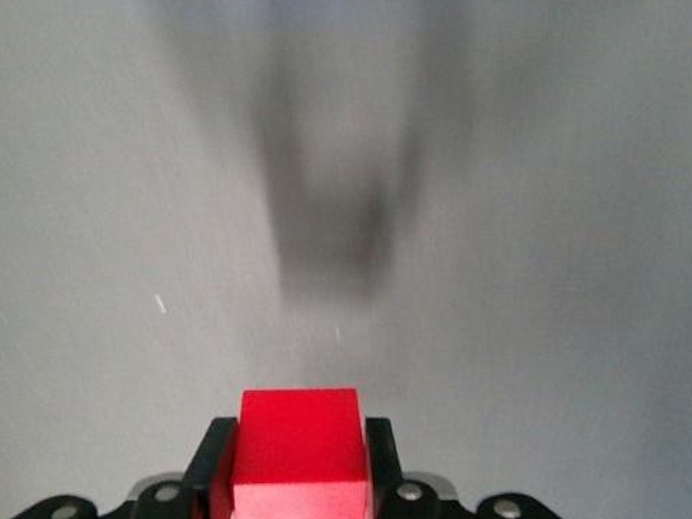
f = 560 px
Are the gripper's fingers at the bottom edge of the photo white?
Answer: No, the gripper's fingers at the bottom edge of the photo are black.
Under 8 cm from the camera, pixel (276,173)?
Answer: no
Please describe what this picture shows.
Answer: The picture shows a red block between the black fingers of a gripper at the bottom edge, in front of a plain grey surface with a blurred shadow and a couple of small pale marks.
Tell which is farther away: the red cube at (300,479) or pixel (489,285).
Answer: pixel (489,285)
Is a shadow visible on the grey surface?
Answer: Yes, a dark, blurred shadow is visible on the grey surface.
What distance is pixel (451,435) from the camera at?
Answer: 24.1 cm
